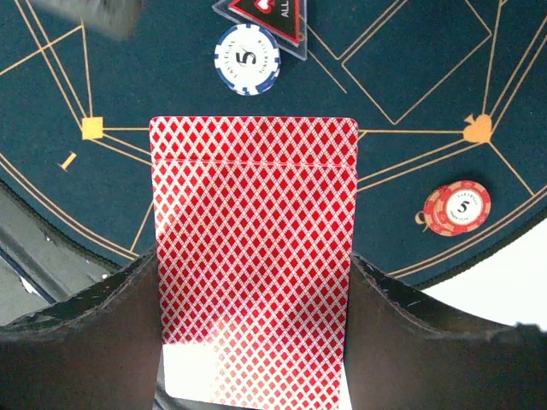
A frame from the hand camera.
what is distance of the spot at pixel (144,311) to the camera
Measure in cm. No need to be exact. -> It's roughly 10 centimetres from the lens.
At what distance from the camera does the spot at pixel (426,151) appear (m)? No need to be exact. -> Somewhere near 0.28 metres.
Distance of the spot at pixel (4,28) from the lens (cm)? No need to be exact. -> Its depth is about 25 centimetres.
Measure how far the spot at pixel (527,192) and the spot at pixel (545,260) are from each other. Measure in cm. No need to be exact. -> Roughly 6 centimetres in a straight line.
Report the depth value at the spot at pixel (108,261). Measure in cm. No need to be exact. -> Roughly 29 centimetres from the viewpoint.
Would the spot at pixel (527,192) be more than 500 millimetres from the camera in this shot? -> no
